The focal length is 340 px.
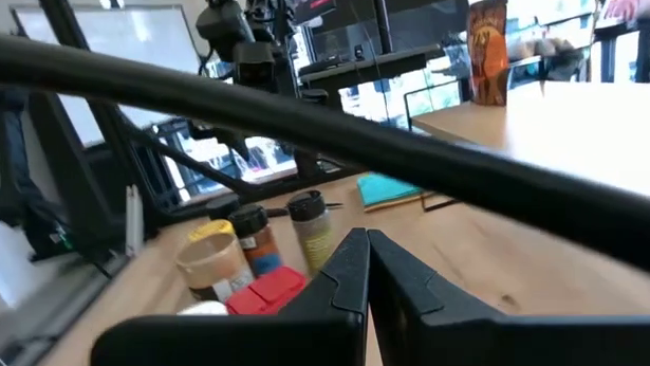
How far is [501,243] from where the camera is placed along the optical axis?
1.290ft

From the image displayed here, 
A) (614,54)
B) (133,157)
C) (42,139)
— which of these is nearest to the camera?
(133,157)

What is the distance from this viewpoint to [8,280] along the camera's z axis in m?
2.323

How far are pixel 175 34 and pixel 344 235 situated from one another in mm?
3036

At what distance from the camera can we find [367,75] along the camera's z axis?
1146mm

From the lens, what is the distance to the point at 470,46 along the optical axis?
0.427 m

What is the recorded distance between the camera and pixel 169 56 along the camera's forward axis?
9.412 ft

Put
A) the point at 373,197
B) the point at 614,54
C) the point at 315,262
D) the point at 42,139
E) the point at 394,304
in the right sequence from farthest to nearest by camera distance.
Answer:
the point at 614,54
the point at 42,139
the point at 373,197
the point at 315,262
the point at 394,304

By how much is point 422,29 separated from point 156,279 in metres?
3.065

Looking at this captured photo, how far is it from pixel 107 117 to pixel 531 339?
32.44 inches

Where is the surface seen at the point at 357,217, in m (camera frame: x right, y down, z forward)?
(0.053, 0.056, 0.554)

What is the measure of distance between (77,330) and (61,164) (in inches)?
100.95

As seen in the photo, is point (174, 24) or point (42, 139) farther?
point (174, 24)

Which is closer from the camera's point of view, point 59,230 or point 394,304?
point 394,304

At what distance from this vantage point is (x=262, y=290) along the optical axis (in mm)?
291

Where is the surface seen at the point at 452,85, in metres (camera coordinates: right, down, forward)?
(0.960, -0.732, 2.537)

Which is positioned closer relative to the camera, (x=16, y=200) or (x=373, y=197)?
(x=373, y=197)

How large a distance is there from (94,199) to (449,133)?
2.835 meters

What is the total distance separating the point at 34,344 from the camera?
0.460 meters

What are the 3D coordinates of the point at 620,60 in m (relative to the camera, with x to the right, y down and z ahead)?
(2.466, -1.018, 2.762)

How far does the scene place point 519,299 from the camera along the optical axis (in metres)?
0.311

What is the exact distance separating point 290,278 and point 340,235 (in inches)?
8.90

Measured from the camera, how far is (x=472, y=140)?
30.6 cm
